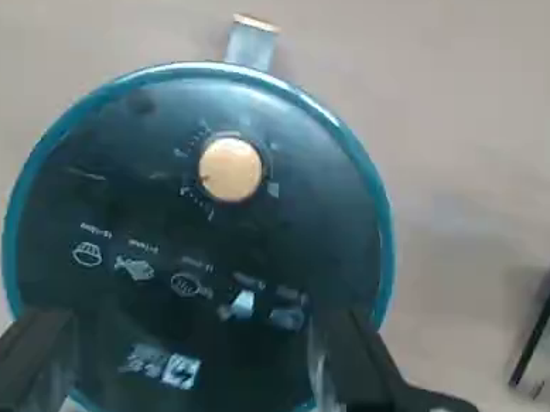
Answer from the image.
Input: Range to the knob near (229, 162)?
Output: Around 26.5 centimetres.
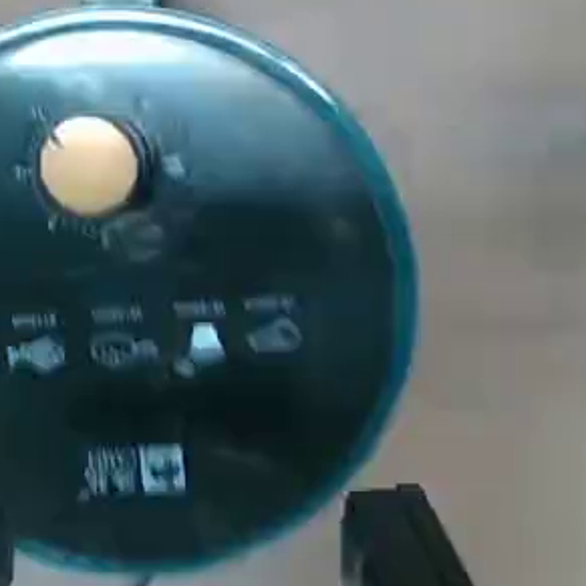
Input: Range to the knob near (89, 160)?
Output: Around 24.6 centimetres.
